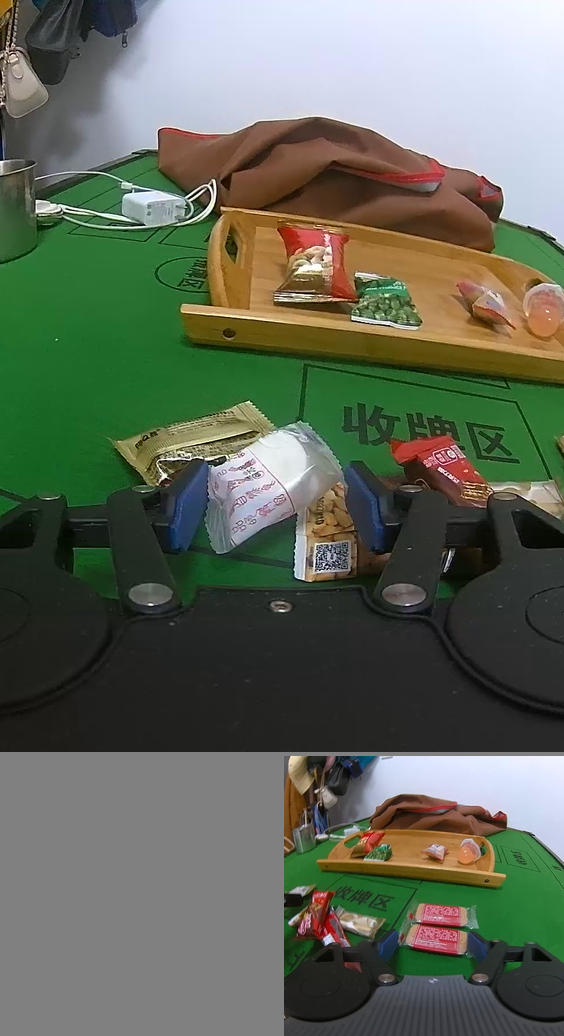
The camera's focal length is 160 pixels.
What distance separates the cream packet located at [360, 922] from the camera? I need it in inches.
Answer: roughly 6.8 inches
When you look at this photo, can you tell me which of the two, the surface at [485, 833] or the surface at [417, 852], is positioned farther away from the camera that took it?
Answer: the surface at [485, 833]
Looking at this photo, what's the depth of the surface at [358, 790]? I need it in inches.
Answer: roughly 35.3 inches
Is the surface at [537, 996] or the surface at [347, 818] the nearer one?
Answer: the surface at [537, 996]
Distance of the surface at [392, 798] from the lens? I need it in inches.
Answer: roughly 18.7 inches
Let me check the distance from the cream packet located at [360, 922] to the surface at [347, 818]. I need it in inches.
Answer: roughly 47.5 inches
